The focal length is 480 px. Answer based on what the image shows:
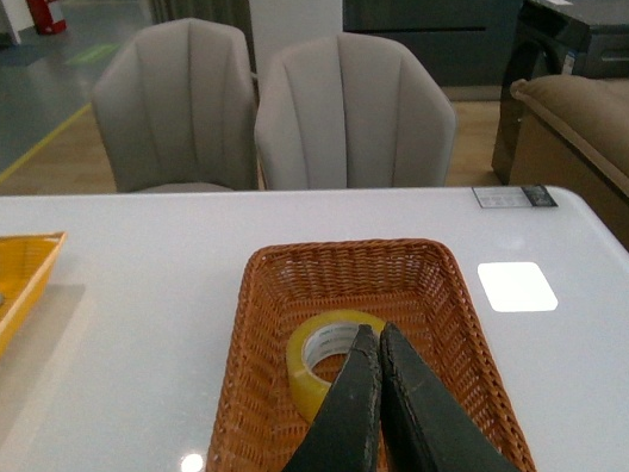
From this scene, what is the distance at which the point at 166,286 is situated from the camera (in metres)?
0.642

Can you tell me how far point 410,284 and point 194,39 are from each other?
106.4 centimetres

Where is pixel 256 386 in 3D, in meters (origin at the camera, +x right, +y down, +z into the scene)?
(-0.054, 0.142, 0.451)

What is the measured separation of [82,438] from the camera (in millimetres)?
466

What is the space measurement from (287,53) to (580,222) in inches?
27.99

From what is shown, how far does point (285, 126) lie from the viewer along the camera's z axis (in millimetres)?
1062

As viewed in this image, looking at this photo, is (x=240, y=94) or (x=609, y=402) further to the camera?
(x=240, y=94)

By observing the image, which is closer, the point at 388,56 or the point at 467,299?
the point at 467,299

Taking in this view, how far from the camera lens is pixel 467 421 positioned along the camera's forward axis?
0.070 meters

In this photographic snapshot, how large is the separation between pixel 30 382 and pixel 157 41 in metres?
1.089

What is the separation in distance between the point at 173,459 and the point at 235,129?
1.027 meters

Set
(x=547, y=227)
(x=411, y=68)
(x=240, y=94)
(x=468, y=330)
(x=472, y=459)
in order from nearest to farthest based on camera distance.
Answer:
(x=472, y=459)
(x=468, y=330)
(x=547, y=227)
(x=411, y=68)
(x=240, y=94)

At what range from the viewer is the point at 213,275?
0.655m

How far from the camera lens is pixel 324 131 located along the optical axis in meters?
1.103

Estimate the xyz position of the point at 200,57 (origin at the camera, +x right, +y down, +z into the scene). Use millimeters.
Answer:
(-317, -498, 1333)

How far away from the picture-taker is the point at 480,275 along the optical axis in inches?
25.01

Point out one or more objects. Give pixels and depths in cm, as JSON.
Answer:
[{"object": "basket", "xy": [256, 333], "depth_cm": 49.3}]

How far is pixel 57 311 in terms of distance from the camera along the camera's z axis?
1.993 ft
